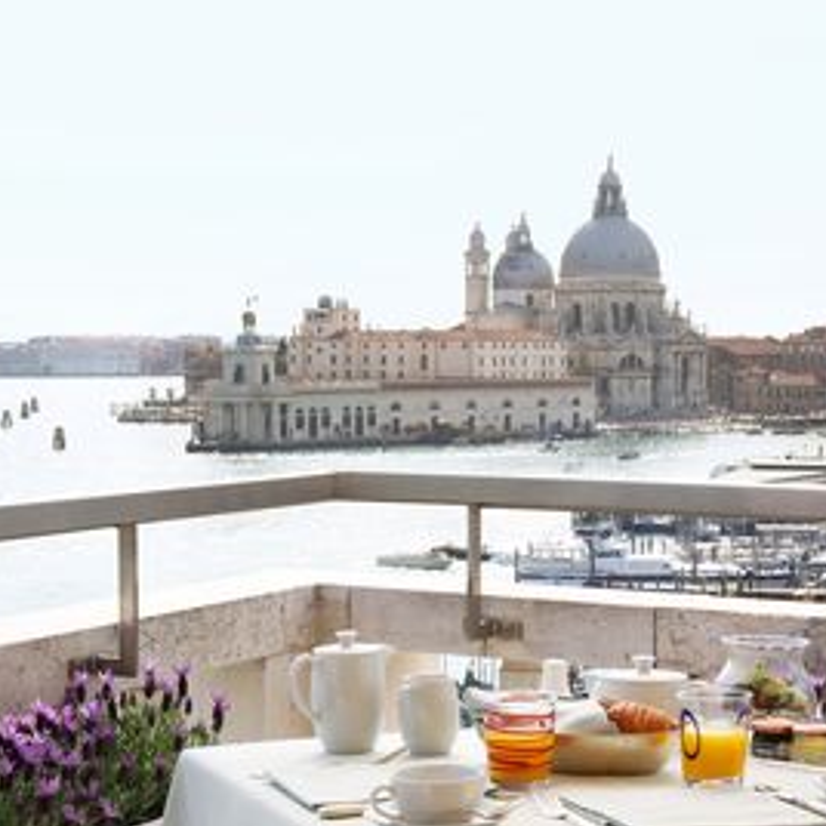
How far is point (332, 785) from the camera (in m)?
2.210
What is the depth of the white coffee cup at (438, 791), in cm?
194.5
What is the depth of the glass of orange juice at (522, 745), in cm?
218.0
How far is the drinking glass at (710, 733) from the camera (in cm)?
214.5
